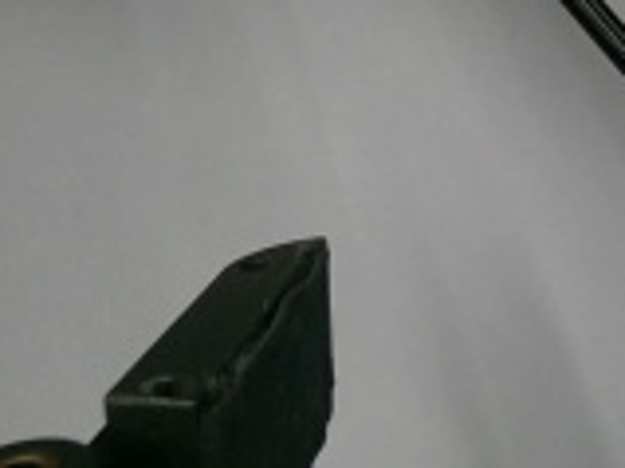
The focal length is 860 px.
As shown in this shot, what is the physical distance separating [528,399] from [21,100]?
0.15 m

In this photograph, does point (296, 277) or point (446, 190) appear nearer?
point (296, 277)

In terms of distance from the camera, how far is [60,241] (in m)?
0.23

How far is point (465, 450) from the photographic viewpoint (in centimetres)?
18.3

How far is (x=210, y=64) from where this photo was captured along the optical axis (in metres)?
0.24

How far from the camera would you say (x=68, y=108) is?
0.24 metres

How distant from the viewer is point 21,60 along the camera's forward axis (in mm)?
252

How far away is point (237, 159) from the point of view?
226 millimetres

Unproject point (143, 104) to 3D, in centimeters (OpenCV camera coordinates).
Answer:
(-4.2, -3.4, 23.8)

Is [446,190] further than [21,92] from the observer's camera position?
No

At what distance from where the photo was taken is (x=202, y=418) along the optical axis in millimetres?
70

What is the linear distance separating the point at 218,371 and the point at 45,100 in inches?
7.33

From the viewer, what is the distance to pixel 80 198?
0.23 metres

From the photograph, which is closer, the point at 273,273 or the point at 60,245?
the point at 273,273

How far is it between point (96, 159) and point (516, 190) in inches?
4.21

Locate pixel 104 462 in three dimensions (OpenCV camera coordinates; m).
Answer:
(-0.016, 0.018, 0.073)

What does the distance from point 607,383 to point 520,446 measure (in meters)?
0.02
